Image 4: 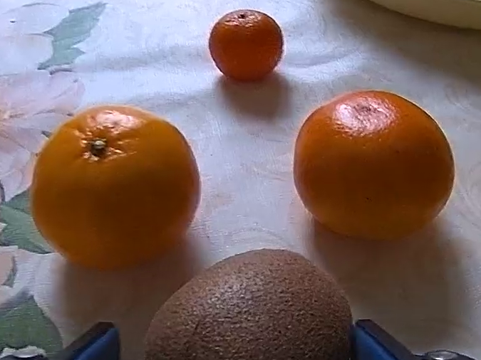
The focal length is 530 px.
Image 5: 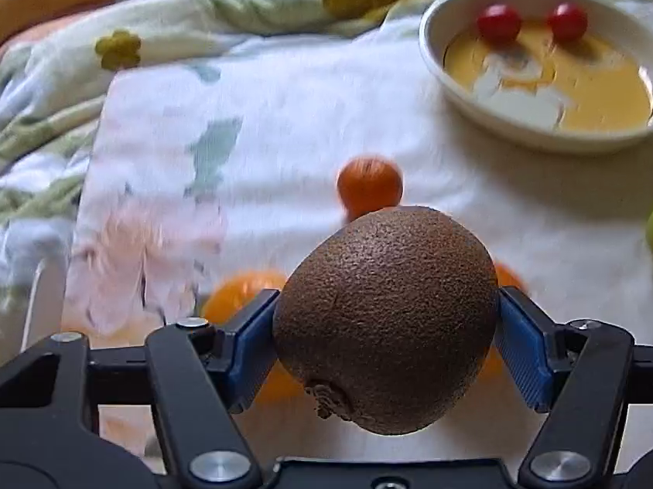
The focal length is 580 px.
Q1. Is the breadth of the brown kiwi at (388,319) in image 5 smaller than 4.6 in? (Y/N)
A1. Y.

